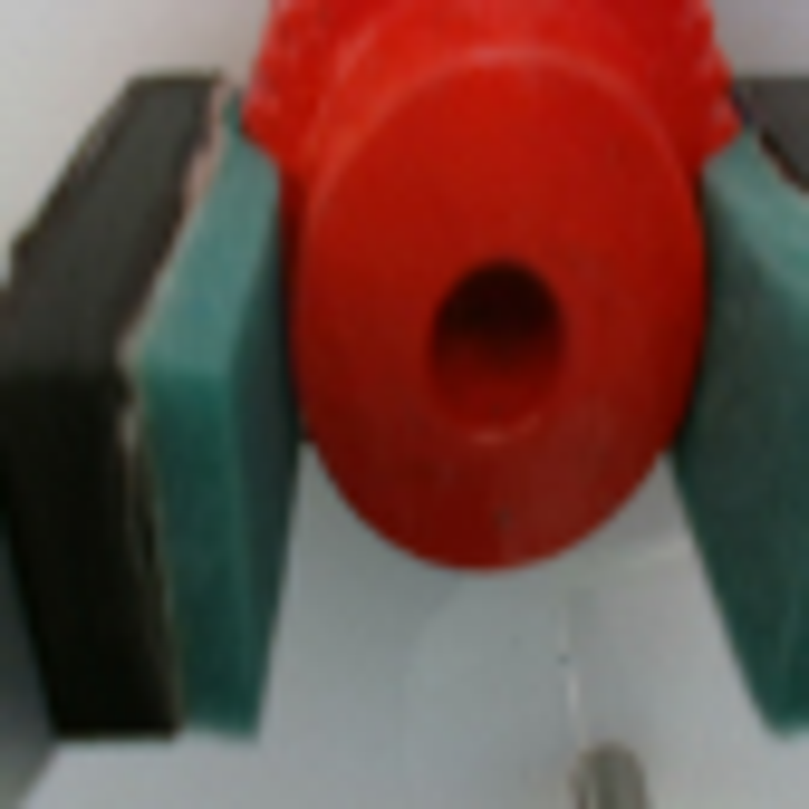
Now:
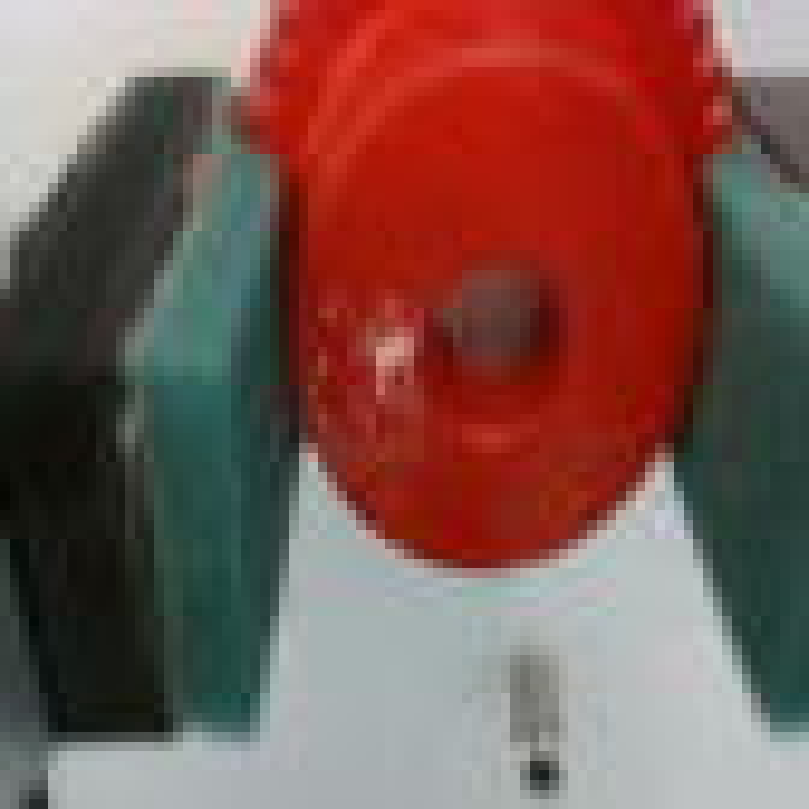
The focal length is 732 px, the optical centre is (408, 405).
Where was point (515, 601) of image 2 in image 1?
[362, 634]
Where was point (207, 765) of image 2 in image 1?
hidden
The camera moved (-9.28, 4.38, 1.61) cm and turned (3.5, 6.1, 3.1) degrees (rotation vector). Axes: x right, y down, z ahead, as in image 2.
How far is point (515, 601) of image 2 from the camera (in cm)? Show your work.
Match in image 1: (362, 634)
Lens distortion: small
With the camera's turn undone = (362, 634) rotated by (-3.5, -6.1, -3.1) degrees = (295, 692)
Shift in x = 295 - 515 = -220 px
Pixels from centre = 295 - 408 = -113 px
Depth = (focal length * move right - pixels from centre * move ahead) / shift = (732 * (-9.28) - (-113) * 1.61) / (-220) = (-6792.96 - (-181.93)) / (-220) = -6611.03 / (-220) = 30.1 cm
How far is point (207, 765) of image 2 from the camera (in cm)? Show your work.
Match in image 1: hidden, so can't triangulate
Estimated depth: about 31.8 cm
